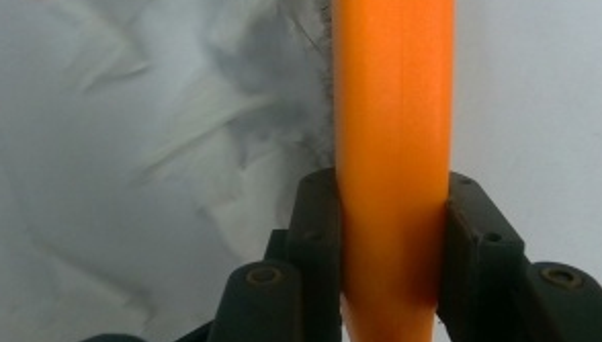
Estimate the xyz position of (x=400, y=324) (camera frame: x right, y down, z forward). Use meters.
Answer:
(0.021, 0.032, 0.090)

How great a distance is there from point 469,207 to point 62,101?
0.12 meters

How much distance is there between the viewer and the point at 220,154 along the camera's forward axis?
149mm

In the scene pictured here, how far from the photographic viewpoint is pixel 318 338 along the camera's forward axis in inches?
3.05

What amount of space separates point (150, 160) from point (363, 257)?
0.278 feet

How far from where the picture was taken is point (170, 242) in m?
0.15

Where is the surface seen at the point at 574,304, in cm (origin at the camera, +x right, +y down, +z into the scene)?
(4.0, 1.9, 6.0)

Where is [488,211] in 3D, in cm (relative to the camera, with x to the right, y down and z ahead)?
(3.6, 0.8, 8.2)

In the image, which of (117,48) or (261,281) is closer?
(261,281)

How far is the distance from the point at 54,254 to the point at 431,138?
0.12 m

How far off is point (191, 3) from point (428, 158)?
0.324ft

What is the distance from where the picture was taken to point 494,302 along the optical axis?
7.3cm

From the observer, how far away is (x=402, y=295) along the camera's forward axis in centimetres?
8.9

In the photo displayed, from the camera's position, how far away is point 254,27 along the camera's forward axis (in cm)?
14.9

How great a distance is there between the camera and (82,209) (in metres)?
0.14

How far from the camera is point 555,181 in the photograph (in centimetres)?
17.1

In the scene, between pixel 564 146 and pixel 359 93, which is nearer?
pixel 359 93

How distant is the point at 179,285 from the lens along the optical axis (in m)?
0.15

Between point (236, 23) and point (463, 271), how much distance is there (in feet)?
0.36

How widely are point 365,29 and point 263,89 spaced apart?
0.07 meters

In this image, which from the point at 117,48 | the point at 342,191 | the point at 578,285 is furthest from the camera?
the point at 117,48

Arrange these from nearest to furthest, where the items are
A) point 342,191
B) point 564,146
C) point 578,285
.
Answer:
point 578,285
point 342,191
point 564,146
